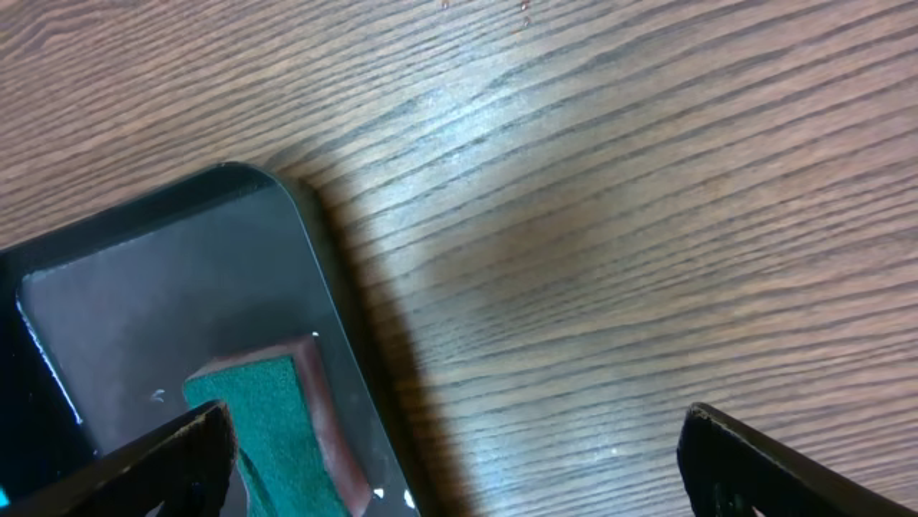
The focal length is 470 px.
> Which side would I find the sponge on relative to my fingers, left or right?
Left.
> Which side would I find the black tray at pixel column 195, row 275 on relative to my fingers, left or right?
Left.
> How far off is the black tray from whoever took this picture? Measure in centimetres. No need to be exact. Spell it out.
Twenty-two centimetres.
> What's the along-axis gap between the gripper tips and the sponge? Measure in centimetres. No need to be exact. Spell it out.
Eight centimetres.
